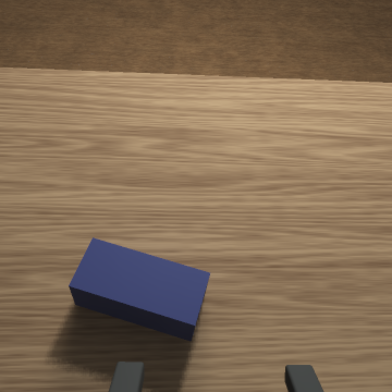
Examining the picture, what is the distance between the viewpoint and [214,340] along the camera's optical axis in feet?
0.90

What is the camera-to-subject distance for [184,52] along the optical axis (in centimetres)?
158.6

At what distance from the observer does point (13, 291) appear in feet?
0.92

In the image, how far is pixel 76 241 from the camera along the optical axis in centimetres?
30.7

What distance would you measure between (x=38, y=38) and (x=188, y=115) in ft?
4.55

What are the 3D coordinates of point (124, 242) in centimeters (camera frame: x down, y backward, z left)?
(3.3, -31.0, 5.1)

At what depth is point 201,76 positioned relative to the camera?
0.42 metres

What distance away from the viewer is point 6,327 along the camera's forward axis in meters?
0.27

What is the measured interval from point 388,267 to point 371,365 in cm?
7.5

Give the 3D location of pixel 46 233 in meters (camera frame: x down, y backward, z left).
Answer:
(0.027, -0.308, 0.106)

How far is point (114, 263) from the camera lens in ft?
0.88

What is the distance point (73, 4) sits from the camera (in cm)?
170.3

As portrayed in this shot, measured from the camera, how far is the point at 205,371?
0.26 meters

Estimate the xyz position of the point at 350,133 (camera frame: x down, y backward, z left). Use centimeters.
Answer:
(-5.6, -39.5, -13.9)
